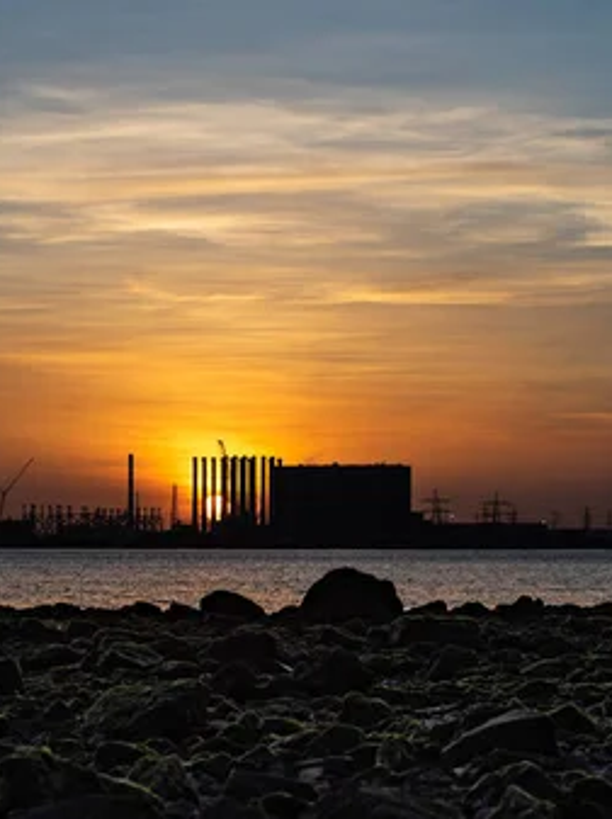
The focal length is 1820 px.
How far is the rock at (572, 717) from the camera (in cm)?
1387.5
